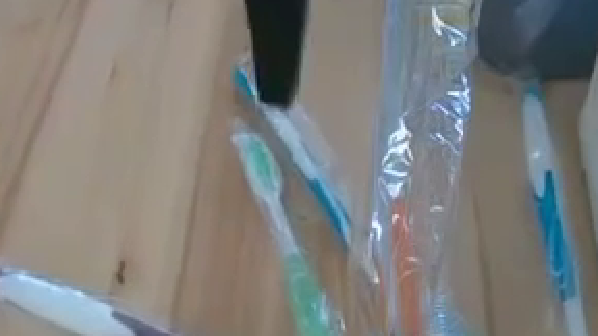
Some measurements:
the orange-handled toothbrush seen at column 414, row 175/the green toothbrush seen at column 291, row 268 closer to camera: the orange-handled toothbrush
camera range to the blue toothbrush seen at column 551, row 258: 26.5 cm
measured depth of the purple-handled toothbrush seen at column 125, row 328: 25.3 cm
depth to the point at column 46, row 256: 28.1 cm
